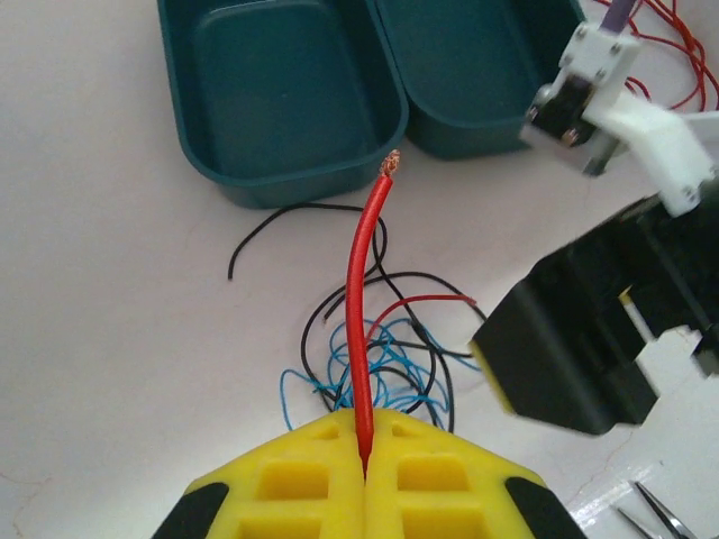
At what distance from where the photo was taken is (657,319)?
0.487 feet

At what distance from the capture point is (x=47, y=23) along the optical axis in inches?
16.00

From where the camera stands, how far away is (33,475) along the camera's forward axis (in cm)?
28.9

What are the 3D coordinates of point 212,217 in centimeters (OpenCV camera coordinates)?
(-11.8, -4.1, 35.4)

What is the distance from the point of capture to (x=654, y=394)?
0.155m

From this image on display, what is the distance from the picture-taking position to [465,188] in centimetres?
37.5

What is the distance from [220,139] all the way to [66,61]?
16.7 cm

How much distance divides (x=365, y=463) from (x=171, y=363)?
11.20 inches

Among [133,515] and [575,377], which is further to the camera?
[133,515]

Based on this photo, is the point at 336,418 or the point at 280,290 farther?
the point at 280,290

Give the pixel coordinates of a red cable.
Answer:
(355, 292)

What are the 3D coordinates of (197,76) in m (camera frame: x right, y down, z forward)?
(-0.141, -0.166, 0.380)

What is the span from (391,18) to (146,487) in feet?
1.464

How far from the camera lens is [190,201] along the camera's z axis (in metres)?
0.357

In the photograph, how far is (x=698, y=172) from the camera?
0.152 meters

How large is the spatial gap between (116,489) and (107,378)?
7.3cm

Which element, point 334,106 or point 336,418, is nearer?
point 336,418

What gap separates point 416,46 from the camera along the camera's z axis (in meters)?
0.418
